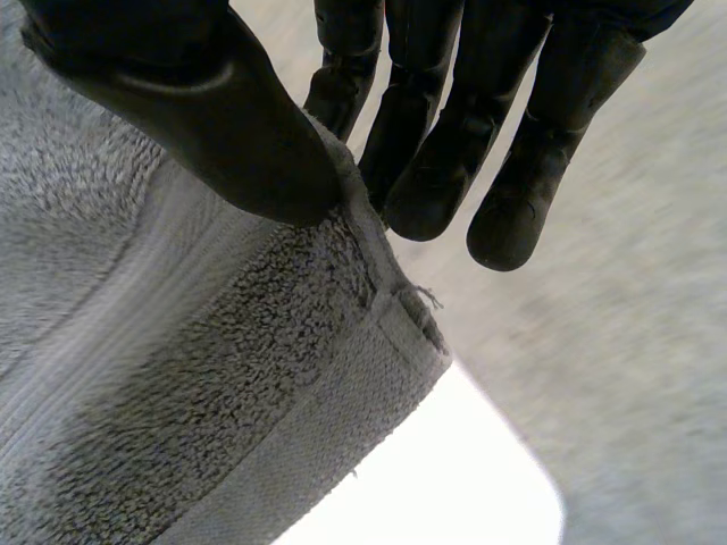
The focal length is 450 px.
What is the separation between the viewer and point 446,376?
68.7 centimetres

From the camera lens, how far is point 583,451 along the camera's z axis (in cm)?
65.6

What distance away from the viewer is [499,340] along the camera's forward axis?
2.280 feet

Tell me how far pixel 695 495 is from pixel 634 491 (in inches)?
2.76

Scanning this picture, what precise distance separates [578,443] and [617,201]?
1.166 feet

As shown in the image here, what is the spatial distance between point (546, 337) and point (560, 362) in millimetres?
41

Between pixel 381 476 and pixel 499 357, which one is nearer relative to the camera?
pixel 381 476

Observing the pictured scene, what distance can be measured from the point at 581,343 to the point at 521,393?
0.121 m

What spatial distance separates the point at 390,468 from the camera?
1.584 feet

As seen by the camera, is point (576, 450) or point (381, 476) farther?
point (576, 450)

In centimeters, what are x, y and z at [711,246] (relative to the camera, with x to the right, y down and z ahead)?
(43.1, -2.7, 54.2)

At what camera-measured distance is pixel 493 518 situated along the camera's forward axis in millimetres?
540

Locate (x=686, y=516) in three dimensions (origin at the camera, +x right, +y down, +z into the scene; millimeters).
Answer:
(442, 334, 599)

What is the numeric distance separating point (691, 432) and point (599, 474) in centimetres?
13.9

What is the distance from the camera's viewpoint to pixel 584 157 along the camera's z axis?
1.963 feet

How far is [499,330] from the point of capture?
0.693 metres

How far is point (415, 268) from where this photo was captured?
749mm

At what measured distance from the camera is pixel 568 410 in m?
0.658

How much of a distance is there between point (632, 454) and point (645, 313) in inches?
8.05

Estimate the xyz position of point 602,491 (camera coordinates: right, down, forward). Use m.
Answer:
(0.357, 0.327, 0.650)
